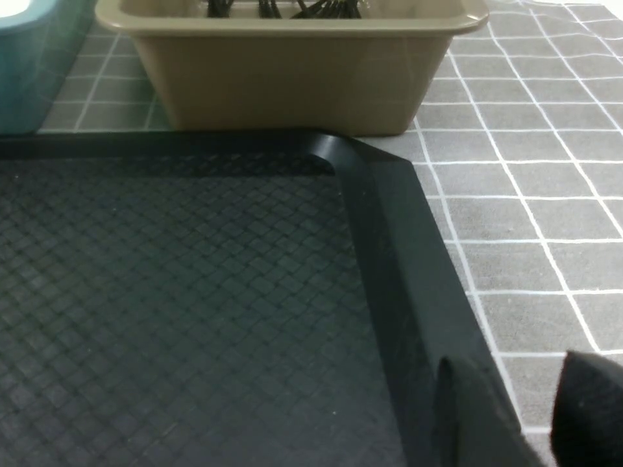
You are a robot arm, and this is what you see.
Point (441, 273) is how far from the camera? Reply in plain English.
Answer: That's 11 inches.
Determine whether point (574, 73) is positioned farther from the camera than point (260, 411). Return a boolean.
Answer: true
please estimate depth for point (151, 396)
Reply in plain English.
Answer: Depth: 10 inches.
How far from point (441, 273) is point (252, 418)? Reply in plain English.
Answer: approx 4 inches
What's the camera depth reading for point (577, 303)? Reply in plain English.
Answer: Point (577, 303) sits about 12 inches away.
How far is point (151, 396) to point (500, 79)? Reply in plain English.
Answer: Best guess: 15 inches.
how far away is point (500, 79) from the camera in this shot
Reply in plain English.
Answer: Point (500, 79) sits about 19 inches away.
